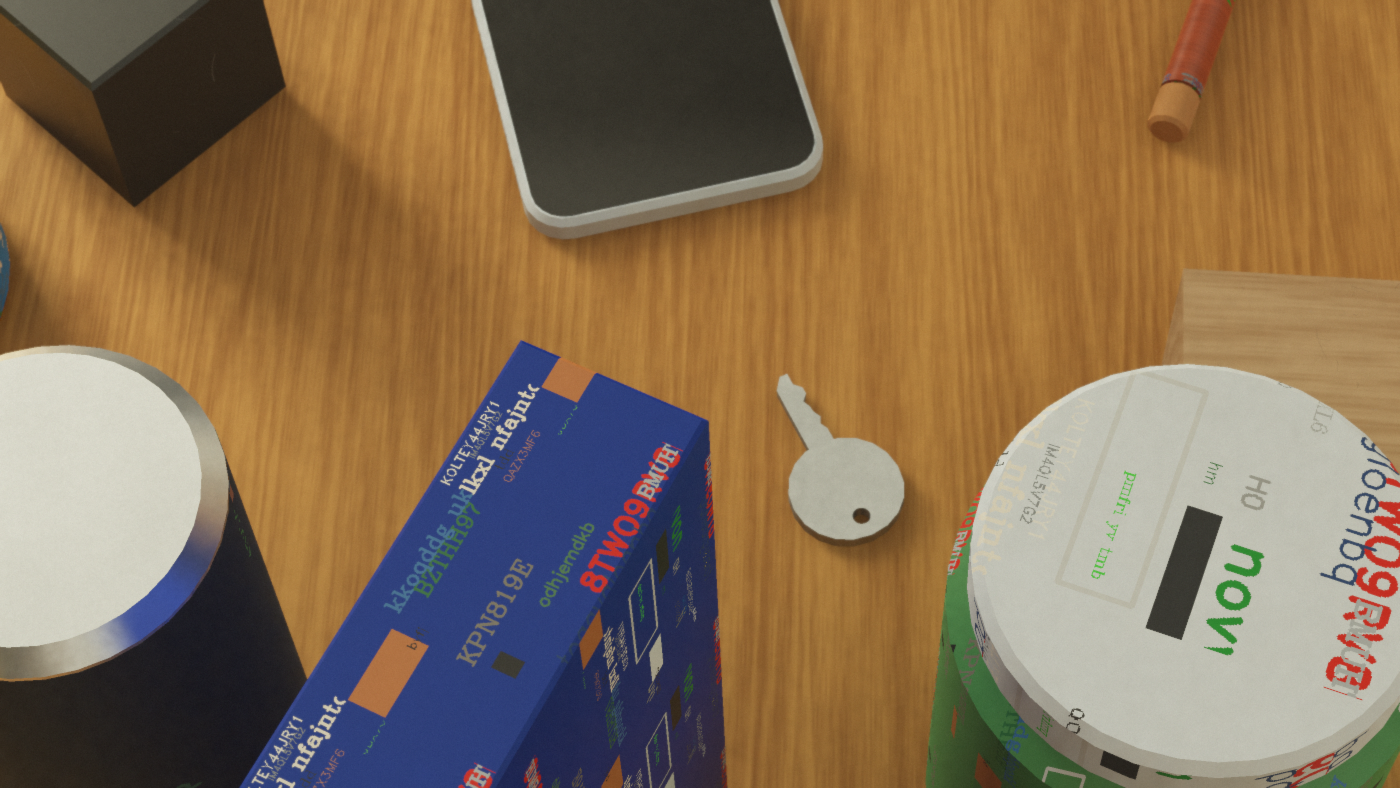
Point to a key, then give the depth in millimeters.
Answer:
(839, 479), 610 millimeters

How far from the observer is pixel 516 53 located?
666 mm

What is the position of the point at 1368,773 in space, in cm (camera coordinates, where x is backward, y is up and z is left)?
(-47.9, -6.6, -11.6)

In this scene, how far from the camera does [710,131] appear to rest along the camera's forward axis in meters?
0.653

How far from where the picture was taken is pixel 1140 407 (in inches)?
19.49

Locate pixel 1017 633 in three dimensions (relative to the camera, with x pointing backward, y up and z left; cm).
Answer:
(-47.3, -4.1, -5.5)

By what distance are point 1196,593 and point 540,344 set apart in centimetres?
20.5

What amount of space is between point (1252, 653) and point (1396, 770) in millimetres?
123

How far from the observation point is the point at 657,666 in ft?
1.519

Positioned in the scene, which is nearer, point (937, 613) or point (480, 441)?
point (480, 441)

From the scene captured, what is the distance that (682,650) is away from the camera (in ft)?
1.560

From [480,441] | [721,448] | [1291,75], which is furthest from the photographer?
[1291,75]

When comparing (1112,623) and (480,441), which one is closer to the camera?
(480,441)

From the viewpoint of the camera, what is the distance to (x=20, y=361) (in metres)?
0.493

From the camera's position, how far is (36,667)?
0.465 m

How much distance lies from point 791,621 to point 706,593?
4.90 inches

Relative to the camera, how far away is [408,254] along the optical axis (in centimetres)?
64.8

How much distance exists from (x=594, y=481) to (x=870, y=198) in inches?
9.55
